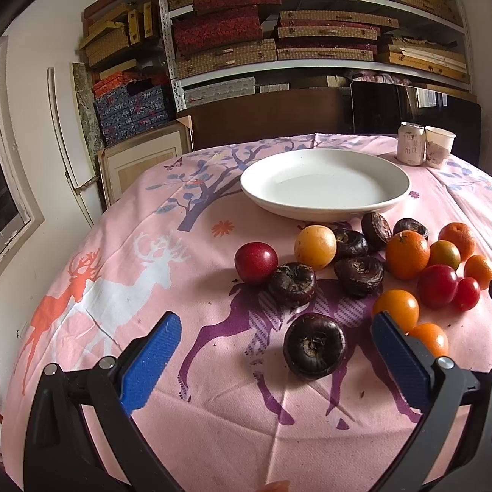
### If someone looked at this image through the back of the sheet, on which side of the yellow fruit located at (316, 241) would they see the cherry tomato located at (469, 293), right or left?
left

### Which side of the cherry tomato located at (469, 293) needs a block so the yellow fruit located at (316, 241) can't slide sideways into it, left or right, from the camera's view?
left

